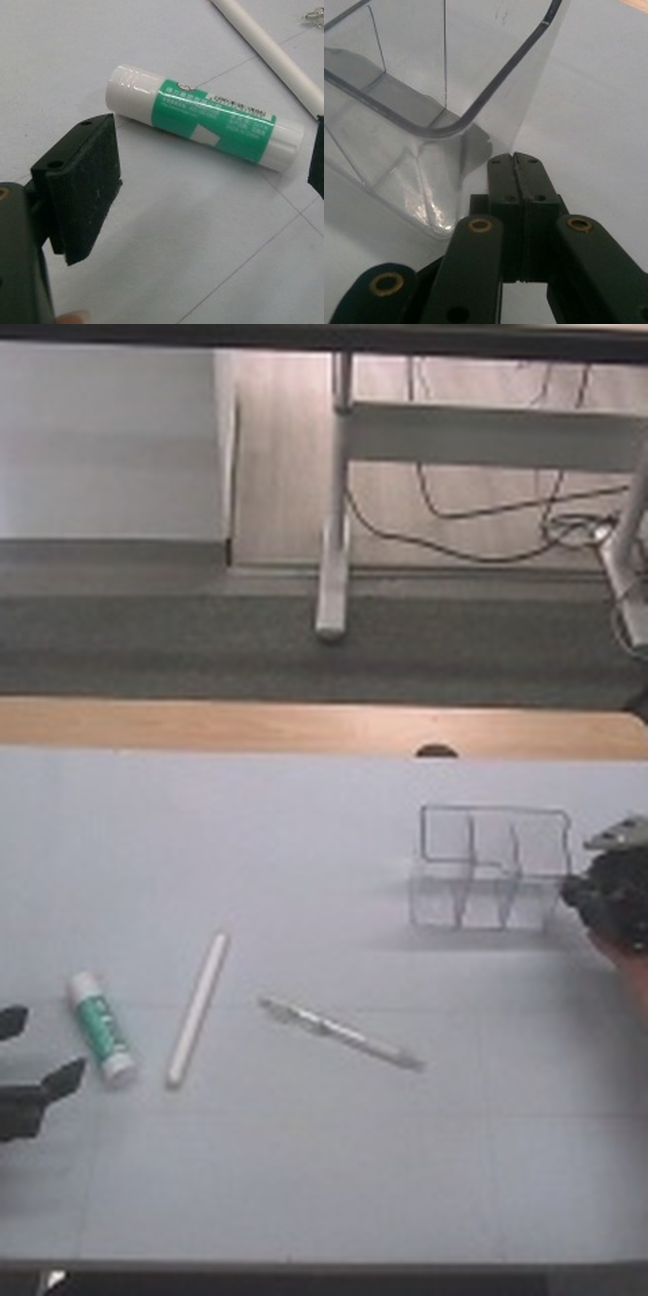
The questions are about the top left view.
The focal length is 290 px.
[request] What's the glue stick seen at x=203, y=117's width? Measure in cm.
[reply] Around 2.4 centimeters, I'd say.
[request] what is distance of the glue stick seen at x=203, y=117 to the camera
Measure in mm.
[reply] Maybe 137 millimeters.
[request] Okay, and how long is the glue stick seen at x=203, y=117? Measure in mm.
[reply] It comes to about 95 millimeters.
